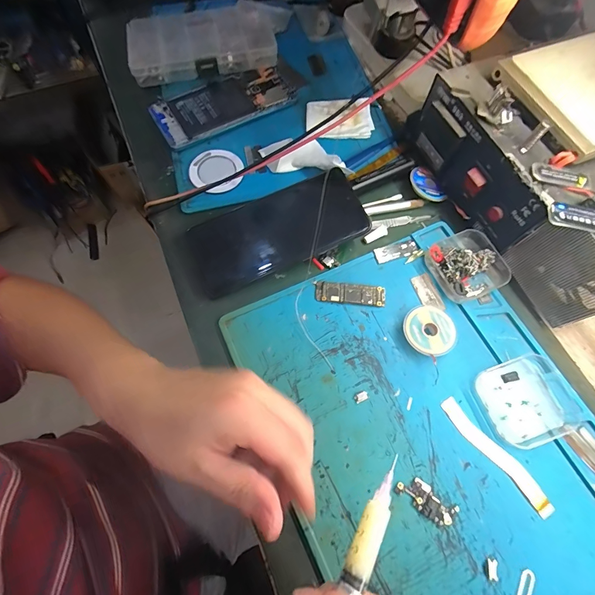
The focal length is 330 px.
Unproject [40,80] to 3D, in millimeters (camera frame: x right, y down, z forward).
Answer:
(-557, -470, 709)

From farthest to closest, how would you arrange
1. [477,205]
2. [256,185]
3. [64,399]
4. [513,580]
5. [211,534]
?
[64,399]
[211,534]
[256,185]
[477,205]
[513,580]

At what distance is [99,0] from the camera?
43.9 centimetres

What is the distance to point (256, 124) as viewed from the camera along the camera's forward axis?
0.378m

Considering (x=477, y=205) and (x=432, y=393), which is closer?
(x=432, y=393)

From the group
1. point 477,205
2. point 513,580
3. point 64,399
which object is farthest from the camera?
point 64,399

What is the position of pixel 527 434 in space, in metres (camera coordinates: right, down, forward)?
(0.185, 0.110, 0.262)

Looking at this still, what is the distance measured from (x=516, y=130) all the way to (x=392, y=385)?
235 mm

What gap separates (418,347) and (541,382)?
10.6 cm

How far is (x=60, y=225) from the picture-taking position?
3.641 ft

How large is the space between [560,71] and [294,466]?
1.238 feet

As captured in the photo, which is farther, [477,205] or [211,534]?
[211,534]

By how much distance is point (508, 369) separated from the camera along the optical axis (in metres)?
0.278

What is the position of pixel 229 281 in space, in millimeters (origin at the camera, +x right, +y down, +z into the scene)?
(-64, -15, 309)

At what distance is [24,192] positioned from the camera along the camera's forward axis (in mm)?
1069

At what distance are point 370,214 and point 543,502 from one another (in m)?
0.278

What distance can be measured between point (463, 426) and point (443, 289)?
0.120 m

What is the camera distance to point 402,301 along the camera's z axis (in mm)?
306

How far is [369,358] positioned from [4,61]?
98.1 centimetres

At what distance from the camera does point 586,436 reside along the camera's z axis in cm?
26.4

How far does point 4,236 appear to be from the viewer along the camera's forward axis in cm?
111.4

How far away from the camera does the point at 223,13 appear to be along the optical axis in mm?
426

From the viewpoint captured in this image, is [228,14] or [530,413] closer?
[530,413]
